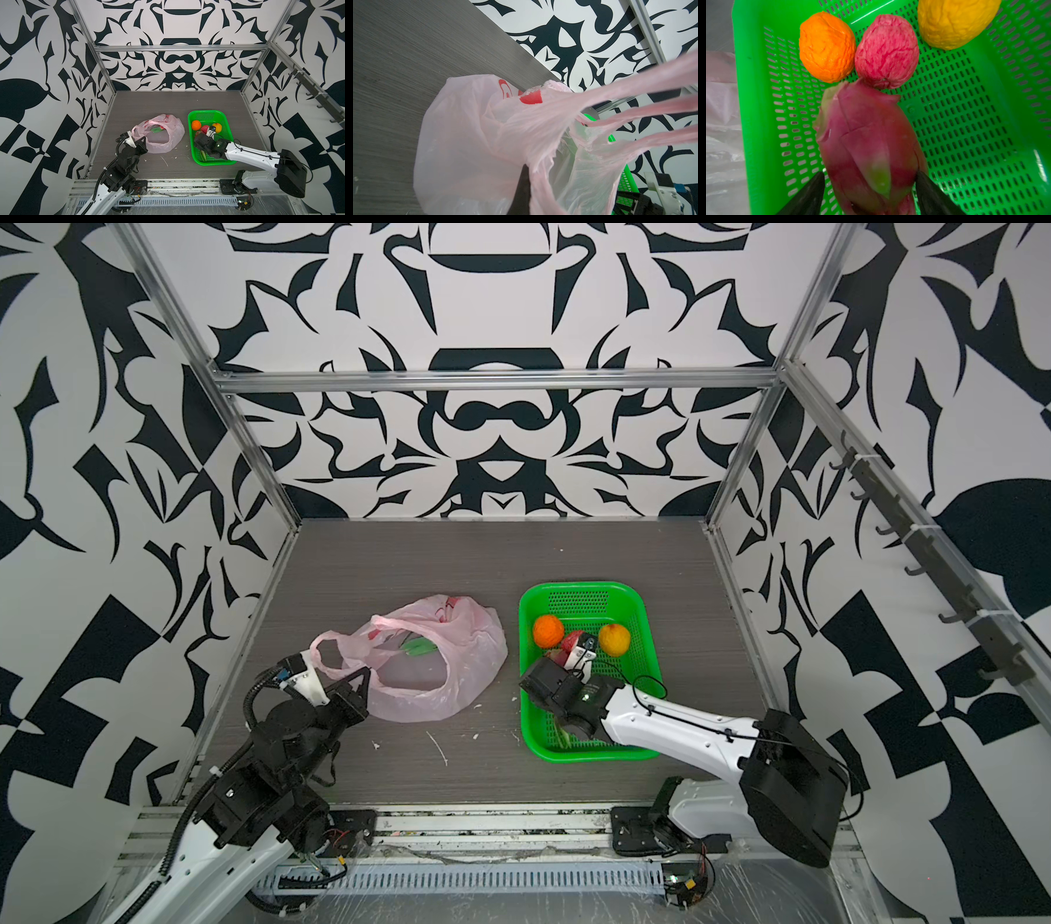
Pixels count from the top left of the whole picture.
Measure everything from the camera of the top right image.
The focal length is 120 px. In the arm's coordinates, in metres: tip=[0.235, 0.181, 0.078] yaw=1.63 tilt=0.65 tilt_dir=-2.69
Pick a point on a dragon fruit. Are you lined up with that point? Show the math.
Dragon fruit: at (866, 141)
Where the gripper would land, going straight down: (873, 177)
Offset right in the picture ≈ 0.003 m
Offset up in the picture ≈ 0.029 m
Picture right, in the arm's axes = (cos(yaw), sin(yaw)) = (cos(1.63), sin(1.63)) = (-0.059, 0.998)
Picture up, in the arm's axes = (-sin(yaw), cos(yaw)) = (-0.998, -0.059)
Move = offset right × picture right + offset up × picture up = 0.003 × (-0.059, 0.998) + 0.029 × (-0.998, -0.059) = (-0.029, 0.001) m
New position = tip + move = (0.235, 0.181) + (-0.029, 0.001) = (0.206, 0.182) m
Distance to move = √((-0.029)² + 0.001²) = 0.029 m
Lined up (within 0.02 m)? 0.029 ≥ 0.02, so no
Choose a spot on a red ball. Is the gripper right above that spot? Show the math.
Red ball: at (887, 50)
Where the gripper would land, going straight down: (873, 177)
Offset right in the picture ≈ 0.010 m
Offset up in the picture ≈ 0.103 m
Picture right, in the arm's axes = (cos(yaw), sin(yaw)) = (cos(1.63), sin(1.63)) = (-0.059, 0.998)
Picture up, in the arm's axes = (-sin(yaw), cos(yaw)) = (-0.998, -0.059)
Move = offset right × picture right + offset up × picture up = 0.010 × (-0.059, 0.998) + 0.103 × (-0.998, -0.059) = (-0.103, 0.004) m
New position = tip + move = (0.235, 0.181) + (-0.103, 0.004) = (0.132, 0.185) m
Distance to move = √((-0.103)² + 0.004²) = 0.103 m
Lined up (within 0.02 m)? 0.103 ≥ 0.02, so no
